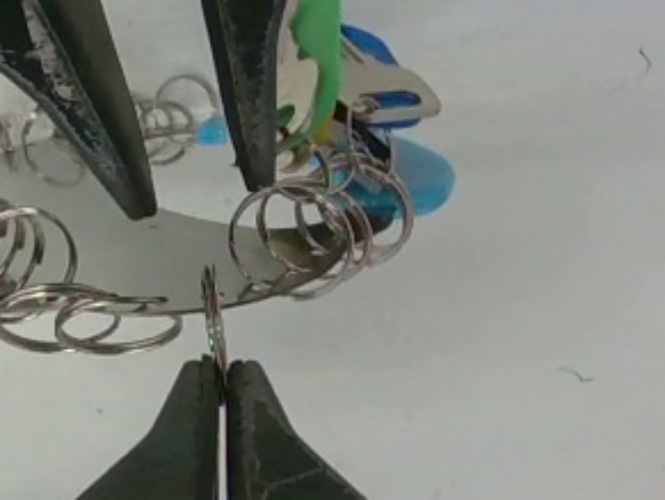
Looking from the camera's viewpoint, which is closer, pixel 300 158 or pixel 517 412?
pixel 300 158

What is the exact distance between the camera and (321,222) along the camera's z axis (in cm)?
16.9

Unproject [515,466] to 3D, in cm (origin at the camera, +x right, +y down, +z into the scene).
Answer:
(8.1, 9.8, 40.9)

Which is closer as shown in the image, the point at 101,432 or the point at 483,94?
the point at 483,94

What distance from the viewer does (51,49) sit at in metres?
0.108

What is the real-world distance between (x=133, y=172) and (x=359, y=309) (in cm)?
22.4

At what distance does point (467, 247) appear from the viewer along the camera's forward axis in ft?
1.137

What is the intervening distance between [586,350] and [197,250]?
0.259 metres

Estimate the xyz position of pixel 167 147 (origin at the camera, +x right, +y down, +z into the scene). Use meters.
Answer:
(-0.057, -0.035, 0.305)

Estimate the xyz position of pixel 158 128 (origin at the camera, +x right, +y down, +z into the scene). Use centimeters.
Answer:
(-5.9, -4.1, 30.0)

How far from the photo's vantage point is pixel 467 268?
1.152ft

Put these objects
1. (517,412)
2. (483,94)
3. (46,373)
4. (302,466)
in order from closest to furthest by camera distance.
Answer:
1. (302,466)
2. (483,94)
3. (46,373)
4. (517,412)

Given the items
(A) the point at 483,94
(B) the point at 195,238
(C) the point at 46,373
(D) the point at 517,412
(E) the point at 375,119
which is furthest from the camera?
(D) the point at 517,412

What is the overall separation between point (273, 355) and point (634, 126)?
0.159m

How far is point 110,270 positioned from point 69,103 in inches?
1.82

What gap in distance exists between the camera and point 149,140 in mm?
302

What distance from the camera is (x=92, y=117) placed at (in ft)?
0.398

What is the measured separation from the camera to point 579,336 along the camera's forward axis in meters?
0.377

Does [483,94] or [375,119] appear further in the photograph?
[483,94]

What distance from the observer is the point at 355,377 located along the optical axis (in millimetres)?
370

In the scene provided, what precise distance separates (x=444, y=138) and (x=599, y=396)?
0.481ft

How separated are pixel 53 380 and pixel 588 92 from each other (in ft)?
0.748

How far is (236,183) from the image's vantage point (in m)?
0.317
